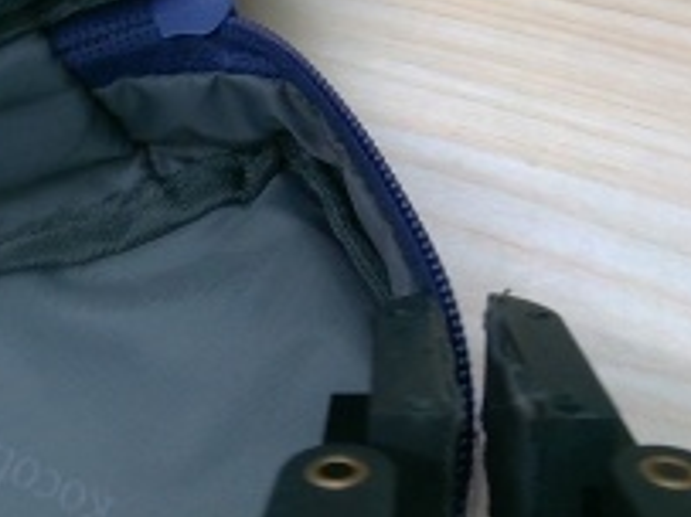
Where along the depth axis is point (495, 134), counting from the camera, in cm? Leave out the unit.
16
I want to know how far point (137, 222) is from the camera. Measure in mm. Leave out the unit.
160
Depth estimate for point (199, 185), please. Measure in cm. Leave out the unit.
16
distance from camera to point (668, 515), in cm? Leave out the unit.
6
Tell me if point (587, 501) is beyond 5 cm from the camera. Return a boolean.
true
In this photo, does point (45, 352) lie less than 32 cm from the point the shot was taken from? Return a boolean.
true
